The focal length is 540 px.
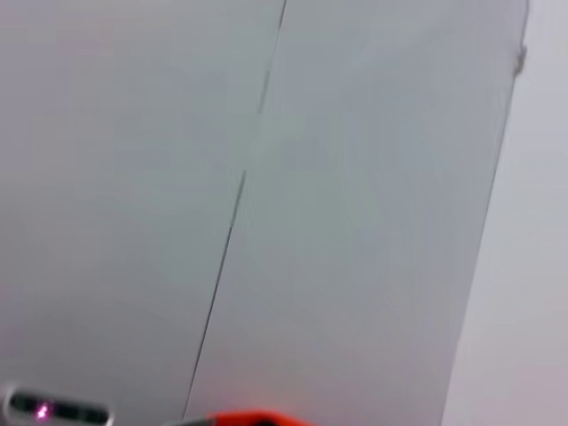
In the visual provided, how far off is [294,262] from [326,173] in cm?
13.5

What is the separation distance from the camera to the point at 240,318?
0.74 m

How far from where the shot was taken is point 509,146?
83.3 centimetres

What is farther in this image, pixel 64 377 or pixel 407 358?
pixel 407 358

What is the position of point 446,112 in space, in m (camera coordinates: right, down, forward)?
(0.238, -0.156, 0.821)

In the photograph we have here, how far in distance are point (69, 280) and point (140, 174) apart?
0.535ft

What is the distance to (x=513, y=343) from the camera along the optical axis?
0.73 meters

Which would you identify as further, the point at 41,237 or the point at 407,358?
the point at 407,358

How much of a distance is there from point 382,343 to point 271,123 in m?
0.36

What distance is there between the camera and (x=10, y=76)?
2.198ft

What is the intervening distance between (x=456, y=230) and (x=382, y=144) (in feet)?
0.58

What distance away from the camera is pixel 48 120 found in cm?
68.8

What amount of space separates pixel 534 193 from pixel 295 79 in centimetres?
37.5

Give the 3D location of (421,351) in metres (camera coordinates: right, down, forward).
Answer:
(0.197, 0.205, 0.812)

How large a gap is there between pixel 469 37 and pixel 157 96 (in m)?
0.48

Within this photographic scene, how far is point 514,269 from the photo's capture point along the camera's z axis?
0.77 meters

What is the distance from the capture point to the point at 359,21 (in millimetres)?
773

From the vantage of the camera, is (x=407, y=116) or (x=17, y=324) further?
(x=407, y=116)

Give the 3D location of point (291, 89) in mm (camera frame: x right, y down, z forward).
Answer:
(2, -175, 749)

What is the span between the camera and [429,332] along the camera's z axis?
2.674ft

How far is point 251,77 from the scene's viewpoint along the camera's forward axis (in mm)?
732
